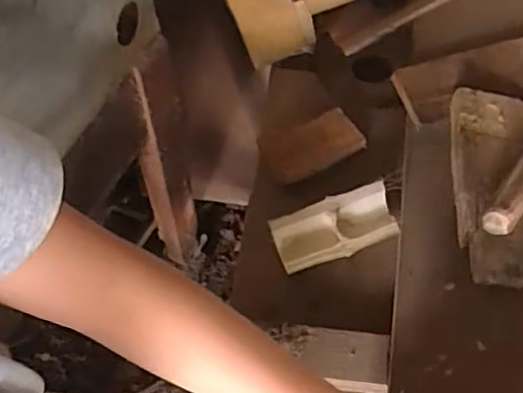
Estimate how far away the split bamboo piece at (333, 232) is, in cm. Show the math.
Endpoints: (275, 248), (389, 210)
Real size ≈ 12.7 cm
Size in pixels = √((389 − 275)² + (248 − 210)²) = 120 px
Focal length ≈ 610 px
Depth = focal length × real size / size in pixels = 610 × 12.7 / 120 = 64.6 cm
